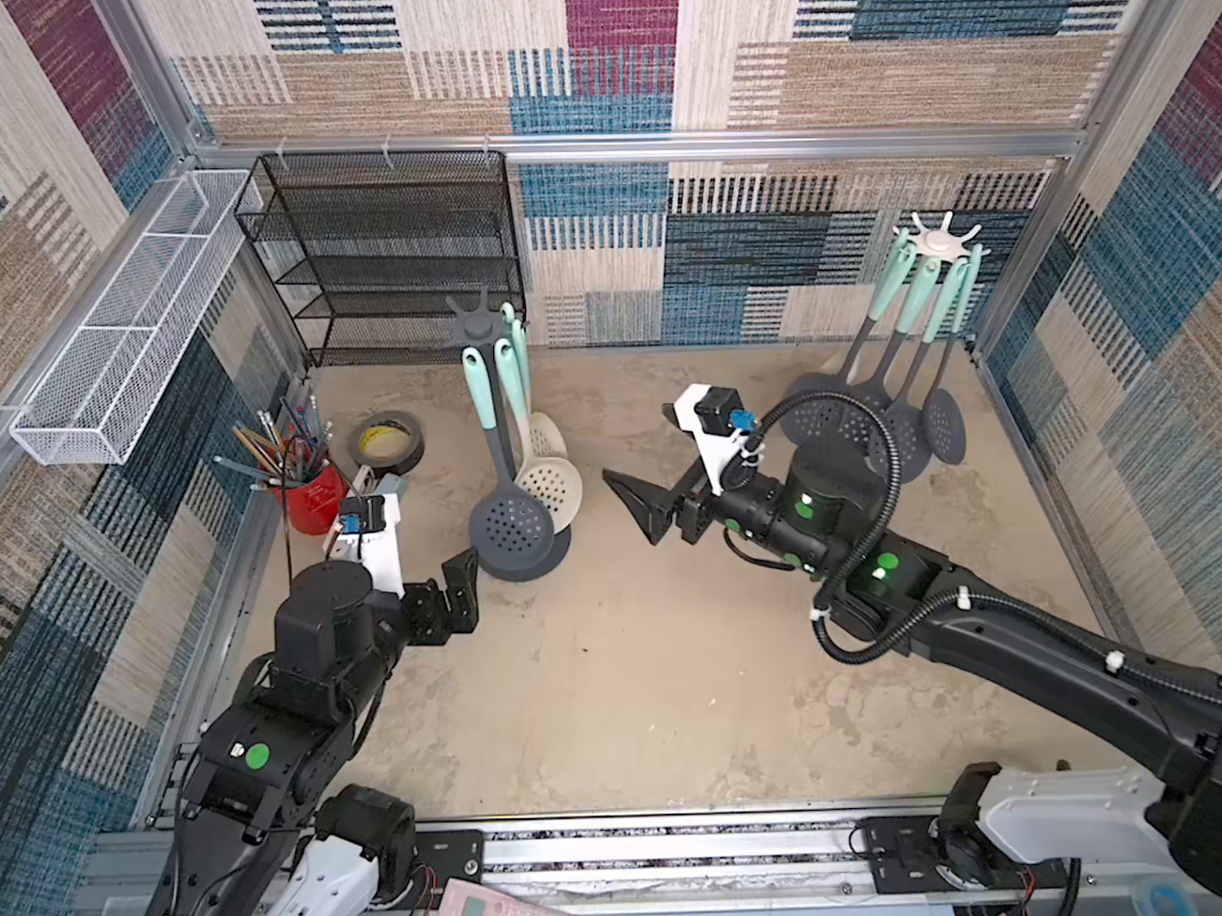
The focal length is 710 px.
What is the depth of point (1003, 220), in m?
1.080
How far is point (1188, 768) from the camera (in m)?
0.416
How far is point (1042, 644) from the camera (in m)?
0.482
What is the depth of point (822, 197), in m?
1.054
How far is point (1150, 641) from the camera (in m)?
0.898
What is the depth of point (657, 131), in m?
0.955
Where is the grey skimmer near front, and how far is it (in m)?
(943, 423), 0.955 m
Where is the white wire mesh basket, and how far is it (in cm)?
(98, 397), 72.0 cm
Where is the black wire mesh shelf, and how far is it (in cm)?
(368, 250), 110.2 cm
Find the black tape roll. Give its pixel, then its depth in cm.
(386, 440), 110.0 cm
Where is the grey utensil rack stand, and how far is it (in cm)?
(478, 326), 69.3 cm
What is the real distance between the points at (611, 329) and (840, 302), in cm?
39.0
